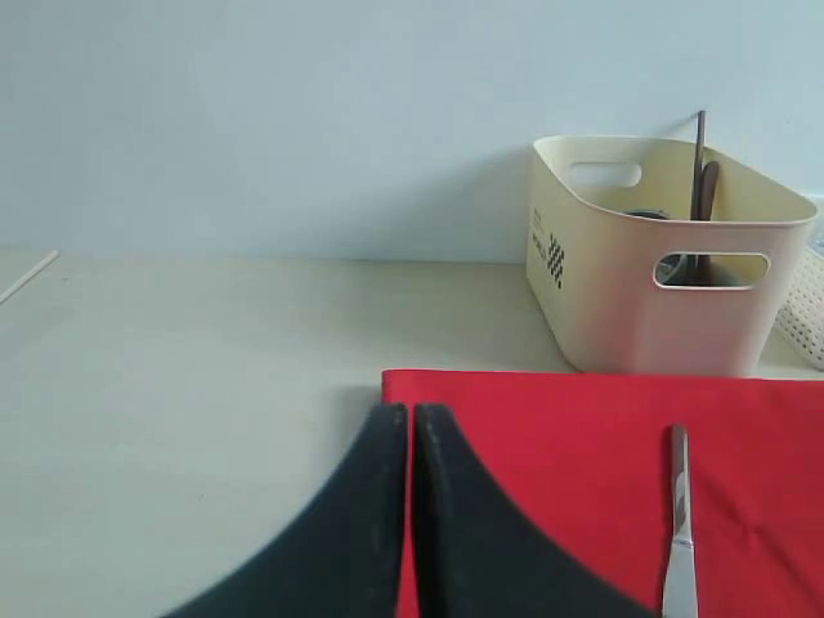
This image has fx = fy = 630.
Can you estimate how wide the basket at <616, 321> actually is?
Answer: 235 millimetres wide.
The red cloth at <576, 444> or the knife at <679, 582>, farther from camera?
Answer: It's the red cloth.
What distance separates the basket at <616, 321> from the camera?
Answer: I'd estimate 470 millimetres.
